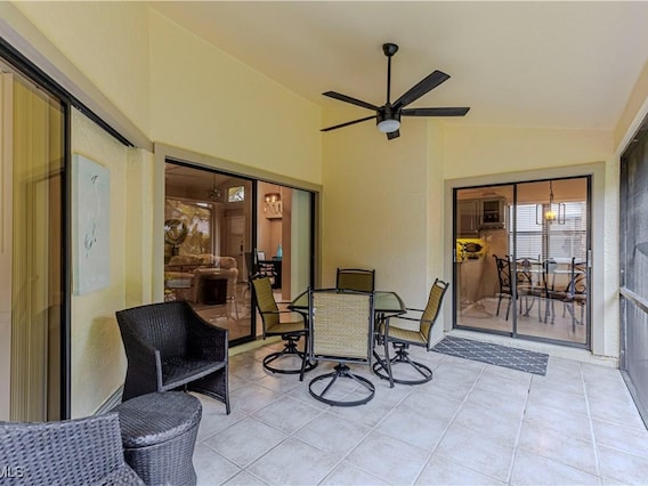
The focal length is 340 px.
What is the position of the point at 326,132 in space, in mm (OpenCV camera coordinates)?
(33, -1759, 5366)

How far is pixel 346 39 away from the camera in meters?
3.10

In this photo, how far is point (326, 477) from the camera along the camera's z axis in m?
1.98

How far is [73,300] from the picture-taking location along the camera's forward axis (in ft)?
7.05

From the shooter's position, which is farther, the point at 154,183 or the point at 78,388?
the point at 154,183

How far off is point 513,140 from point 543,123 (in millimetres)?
382

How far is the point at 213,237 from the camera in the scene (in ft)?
12.9

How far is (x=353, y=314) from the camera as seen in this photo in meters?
2.95

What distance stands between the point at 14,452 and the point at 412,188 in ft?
14.5

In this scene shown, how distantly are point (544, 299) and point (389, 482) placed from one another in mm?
3823

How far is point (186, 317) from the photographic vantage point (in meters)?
2.89

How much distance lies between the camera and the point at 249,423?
2.53m

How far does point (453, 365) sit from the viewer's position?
383 cm

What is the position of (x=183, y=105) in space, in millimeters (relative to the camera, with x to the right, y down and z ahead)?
(-1447, -1406, 3372)

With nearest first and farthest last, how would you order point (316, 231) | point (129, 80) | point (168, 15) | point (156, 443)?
point (156, 443) < point (129, 80) < point (168, 15) < point (316, 231)

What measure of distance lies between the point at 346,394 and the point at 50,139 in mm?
2905

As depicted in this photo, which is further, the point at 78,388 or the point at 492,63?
the point at 492,63

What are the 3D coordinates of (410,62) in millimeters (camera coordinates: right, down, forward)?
(829, -1758, 3300)

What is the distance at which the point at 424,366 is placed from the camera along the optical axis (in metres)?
3.69

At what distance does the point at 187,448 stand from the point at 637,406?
355cm

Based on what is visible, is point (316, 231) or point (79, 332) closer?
point (79, 332)

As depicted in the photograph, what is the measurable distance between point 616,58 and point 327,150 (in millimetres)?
3557

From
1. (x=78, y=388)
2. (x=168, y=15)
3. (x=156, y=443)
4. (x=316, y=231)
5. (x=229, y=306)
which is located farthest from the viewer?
(x=316, y=231)
